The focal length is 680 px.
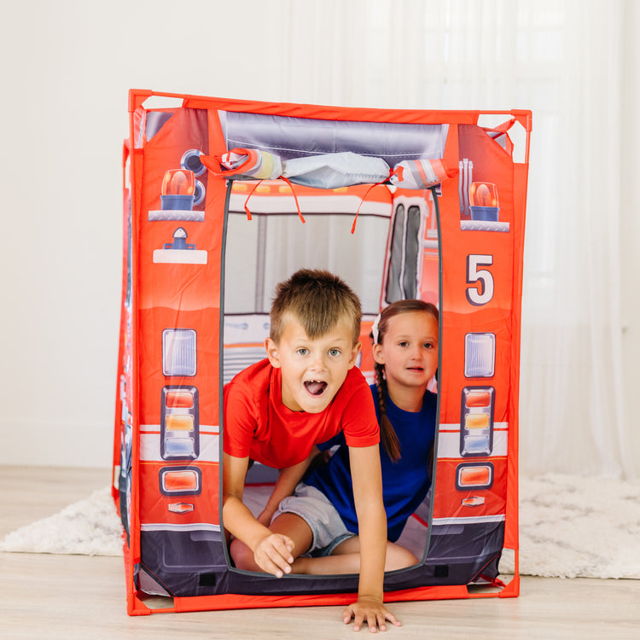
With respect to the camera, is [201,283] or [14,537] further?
[14,537]

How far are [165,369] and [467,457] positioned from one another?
707 millimetres

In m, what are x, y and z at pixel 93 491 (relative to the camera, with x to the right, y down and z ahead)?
(-0.79, 0.60, 2.37)

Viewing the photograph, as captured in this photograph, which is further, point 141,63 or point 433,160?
point 141,63

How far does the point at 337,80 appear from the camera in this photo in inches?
104

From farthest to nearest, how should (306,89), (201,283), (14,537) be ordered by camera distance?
1. (306,89)
2. (14,537)
3. (201,283)

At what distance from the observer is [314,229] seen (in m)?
2.51

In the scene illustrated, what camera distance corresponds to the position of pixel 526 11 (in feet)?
8.75

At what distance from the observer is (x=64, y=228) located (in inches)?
109

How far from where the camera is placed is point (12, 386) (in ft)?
9.21

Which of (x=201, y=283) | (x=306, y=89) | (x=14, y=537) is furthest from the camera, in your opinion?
(x=306, y=89)

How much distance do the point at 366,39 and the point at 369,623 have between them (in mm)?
2127

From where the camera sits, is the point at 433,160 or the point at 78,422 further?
the point at 78,422

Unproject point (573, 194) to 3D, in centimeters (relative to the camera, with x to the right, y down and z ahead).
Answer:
(100, -49, 268)

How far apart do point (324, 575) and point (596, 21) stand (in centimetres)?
230

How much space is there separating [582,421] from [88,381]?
2008 mm

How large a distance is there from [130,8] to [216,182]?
168cm

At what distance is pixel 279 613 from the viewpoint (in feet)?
4.84

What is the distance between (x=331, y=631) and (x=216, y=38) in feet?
7.38

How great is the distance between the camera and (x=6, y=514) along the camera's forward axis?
83.4 inches

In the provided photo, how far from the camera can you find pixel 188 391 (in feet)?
4.73

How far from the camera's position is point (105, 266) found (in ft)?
9.11

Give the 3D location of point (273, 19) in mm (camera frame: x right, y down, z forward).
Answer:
(-182, -1180, 2676)
